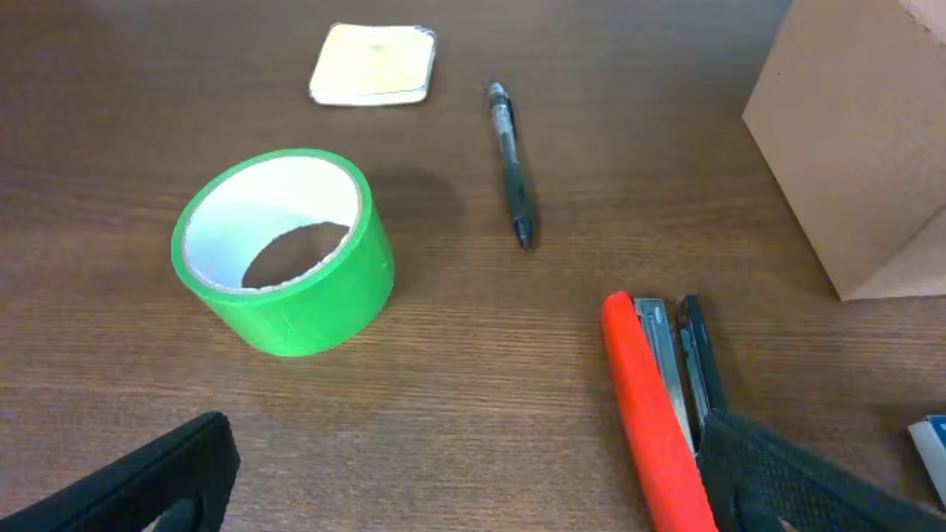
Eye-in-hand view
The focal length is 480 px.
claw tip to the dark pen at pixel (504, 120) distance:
0.244 m
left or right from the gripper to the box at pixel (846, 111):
Right
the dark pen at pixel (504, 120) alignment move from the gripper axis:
Right 0.020 m, up 0.022 m
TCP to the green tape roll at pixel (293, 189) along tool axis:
0.168 m
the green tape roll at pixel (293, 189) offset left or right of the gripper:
Left 0.092 m
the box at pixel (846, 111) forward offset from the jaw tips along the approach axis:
0.148 m
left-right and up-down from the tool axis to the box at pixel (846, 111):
Right 0.165 m, up 0.042 m
